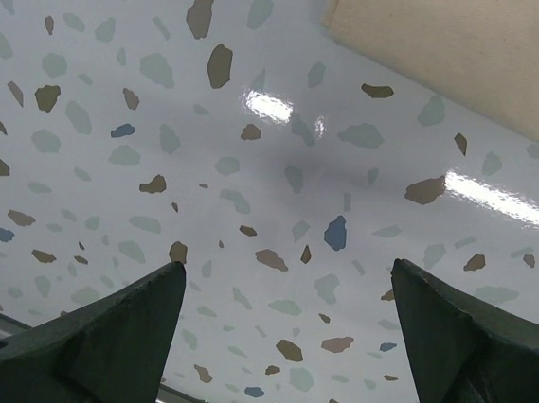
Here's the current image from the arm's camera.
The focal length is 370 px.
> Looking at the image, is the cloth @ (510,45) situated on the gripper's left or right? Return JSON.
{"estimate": "right"}
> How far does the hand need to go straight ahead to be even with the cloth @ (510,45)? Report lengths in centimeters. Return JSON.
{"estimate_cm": 6.3}
